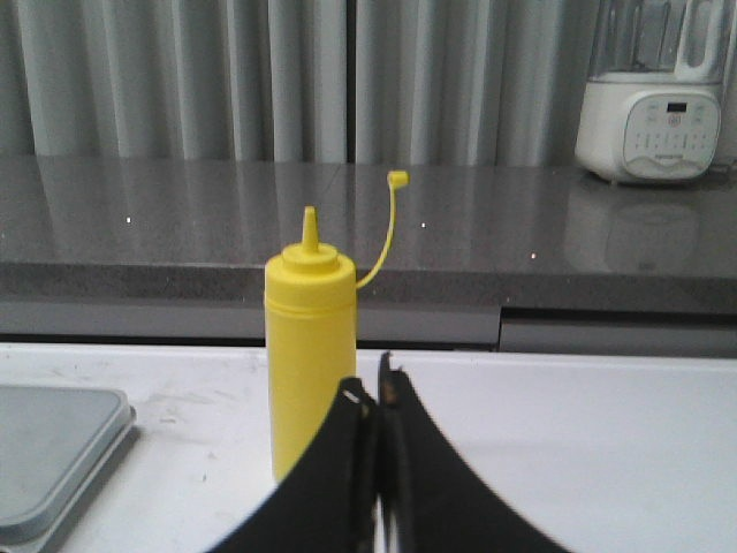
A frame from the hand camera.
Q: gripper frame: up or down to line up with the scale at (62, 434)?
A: down
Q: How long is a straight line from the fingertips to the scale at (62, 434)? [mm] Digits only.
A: 380
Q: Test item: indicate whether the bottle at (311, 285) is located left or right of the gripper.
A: left
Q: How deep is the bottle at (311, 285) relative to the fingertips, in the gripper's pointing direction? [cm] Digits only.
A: 22.8
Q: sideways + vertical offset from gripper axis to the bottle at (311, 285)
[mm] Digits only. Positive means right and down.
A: -38, 66
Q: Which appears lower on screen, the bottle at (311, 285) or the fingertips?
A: the fingertips
